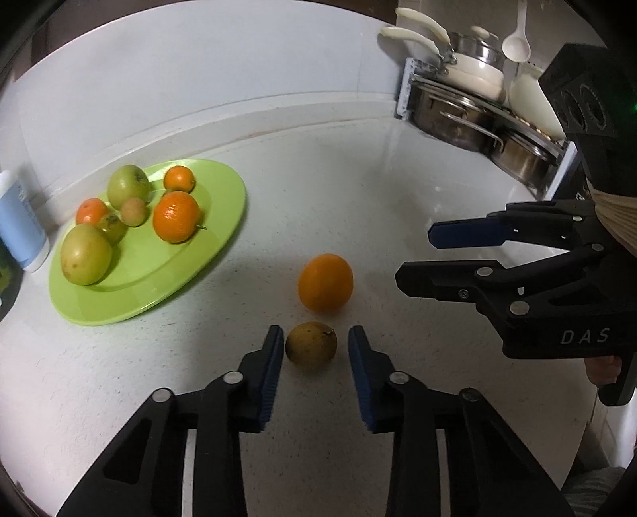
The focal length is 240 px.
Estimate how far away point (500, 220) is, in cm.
11.5
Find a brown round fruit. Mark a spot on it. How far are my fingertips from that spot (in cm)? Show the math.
Where the fingertips would meet: at (314, 333), depth ≈ 13.1 cm
Brown round fruit: at (310, 345), depth ≈ 11.2 cm
Ahead = object depth - fingertip depth = 11.2 - 13.1 = -1.9 cm
Right of the fingertips ≈ -0.2 cm
Down from the fingertips ≈ 0.1 cm
Distance = sqrt(ahead^2 + right^2 + down^2) = sqrt((-1.9)^2 + (-0.2)^2 + 0.1^2) = 1.9 cm
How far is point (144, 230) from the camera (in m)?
0.184
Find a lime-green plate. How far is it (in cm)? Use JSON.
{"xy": [149, 268], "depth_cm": 15.7}
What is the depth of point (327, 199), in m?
0.229
